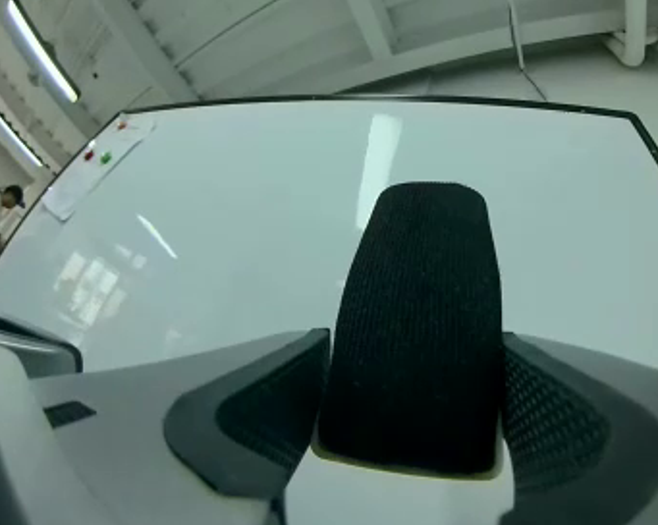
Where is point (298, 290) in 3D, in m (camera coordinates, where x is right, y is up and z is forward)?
(-0.029, -0.026, 0.285)

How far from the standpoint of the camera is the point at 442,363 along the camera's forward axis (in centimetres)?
8.9

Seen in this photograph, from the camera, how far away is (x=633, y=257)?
188 millimetres

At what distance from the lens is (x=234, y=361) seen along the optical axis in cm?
8.9

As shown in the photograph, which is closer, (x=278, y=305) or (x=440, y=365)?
(x=440, y=365)

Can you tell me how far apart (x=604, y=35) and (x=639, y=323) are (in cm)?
151.7

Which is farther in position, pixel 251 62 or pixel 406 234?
pixel 251 62

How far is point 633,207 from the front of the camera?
207mm

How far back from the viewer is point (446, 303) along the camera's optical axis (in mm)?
97

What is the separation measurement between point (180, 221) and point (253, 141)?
16.1cm

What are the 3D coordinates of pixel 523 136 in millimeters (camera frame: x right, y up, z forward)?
(255, 161, 301)

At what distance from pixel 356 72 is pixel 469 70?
0.609 meters

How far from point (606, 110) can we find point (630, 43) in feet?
2.962

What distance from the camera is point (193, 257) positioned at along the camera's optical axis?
1.124 ft

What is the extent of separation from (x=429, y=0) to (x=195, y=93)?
1.923 metres

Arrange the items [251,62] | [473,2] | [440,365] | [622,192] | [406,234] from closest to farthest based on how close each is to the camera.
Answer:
1. [440,365]
2. [406,234]
3. [622,192]
4. [473,2]
5. [251,62]

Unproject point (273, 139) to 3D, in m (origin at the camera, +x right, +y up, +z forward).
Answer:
(-0.092, 0.180, 0.426)

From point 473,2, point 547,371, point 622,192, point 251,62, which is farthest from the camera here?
point 251,62

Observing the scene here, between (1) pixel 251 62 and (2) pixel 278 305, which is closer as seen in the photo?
(2) pixel 278 305

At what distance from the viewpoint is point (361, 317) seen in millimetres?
106

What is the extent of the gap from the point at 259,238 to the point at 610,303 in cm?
35.4

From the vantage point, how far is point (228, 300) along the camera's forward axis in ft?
0.987

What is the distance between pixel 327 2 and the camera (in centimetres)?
117.4
